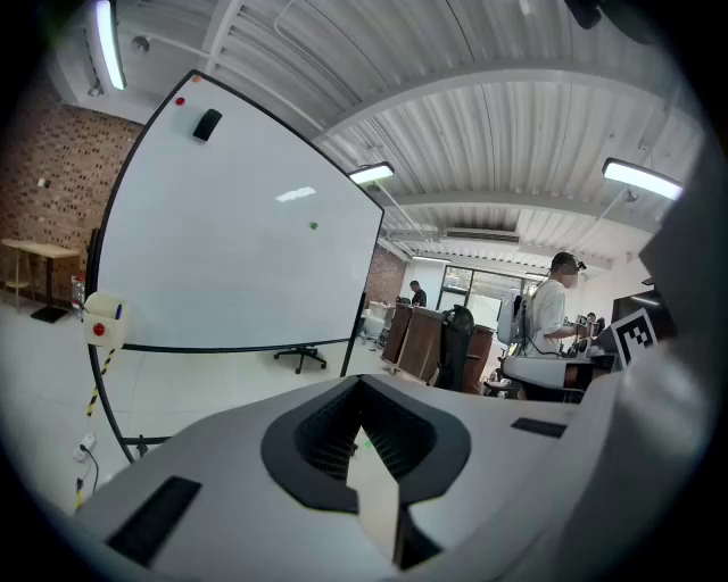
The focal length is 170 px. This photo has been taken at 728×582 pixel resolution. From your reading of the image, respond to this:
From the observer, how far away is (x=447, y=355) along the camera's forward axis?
1.288m

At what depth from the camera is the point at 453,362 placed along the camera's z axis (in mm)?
1112

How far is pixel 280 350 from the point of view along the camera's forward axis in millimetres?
2344

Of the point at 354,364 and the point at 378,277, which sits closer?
the point at 354,364

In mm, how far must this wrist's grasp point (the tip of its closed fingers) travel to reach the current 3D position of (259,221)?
646

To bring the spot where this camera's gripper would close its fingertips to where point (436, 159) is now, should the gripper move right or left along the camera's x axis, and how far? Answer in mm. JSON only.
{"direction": "right", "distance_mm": 919}

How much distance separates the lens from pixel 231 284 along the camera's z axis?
0.514m

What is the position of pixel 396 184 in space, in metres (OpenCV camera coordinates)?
(0.559, -1.696, 2.545)

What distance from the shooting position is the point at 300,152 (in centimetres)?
58.5

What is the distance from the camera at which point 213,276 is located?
1.509 ft

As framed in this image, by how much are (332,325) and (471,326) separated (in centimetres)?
92.5

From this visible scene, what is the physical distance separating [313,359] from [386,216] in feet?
11.024

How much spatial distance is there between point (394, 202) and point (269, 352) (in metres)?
3.012

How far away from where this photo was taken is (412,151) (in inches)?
69.20

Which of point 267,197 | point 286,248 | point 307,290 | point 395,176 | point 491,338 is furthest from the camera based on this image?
point 395,176

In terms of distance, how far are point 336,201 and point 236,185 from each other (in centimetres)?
46.2

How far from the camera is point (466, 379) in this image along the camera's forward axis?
1832 mm

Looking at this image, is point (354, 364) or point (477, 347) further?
point (354, 364)

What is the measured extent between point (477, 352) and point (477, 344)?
107 mm

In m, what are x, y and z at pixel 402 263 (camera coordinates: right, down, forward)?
(1.300, -0.813, 5.504)

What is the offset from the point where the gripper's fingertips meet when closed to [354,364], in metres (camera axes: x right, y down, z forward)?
(-0.135, 1.172, 2.503)

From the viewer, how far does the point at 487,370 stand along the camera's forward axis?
9.672 ft

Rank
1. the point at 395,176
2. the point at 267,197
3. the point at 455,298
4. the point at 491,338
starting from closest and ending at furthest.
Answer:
the point at 267,197 → the point at 491,338 → the point at 395,176 → the point at 455,298

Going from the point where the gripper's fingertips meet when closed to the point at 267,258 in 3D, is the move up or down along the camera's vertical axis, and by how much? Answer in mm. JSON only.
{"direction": "up", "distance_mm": 165}

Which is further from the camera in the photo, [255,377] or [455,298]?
[455,298]

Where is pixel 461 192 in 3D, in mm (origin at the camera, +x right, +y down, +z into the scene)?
(1492, -1441, 2192)

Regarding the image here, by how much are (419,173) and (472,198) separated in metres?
0.868
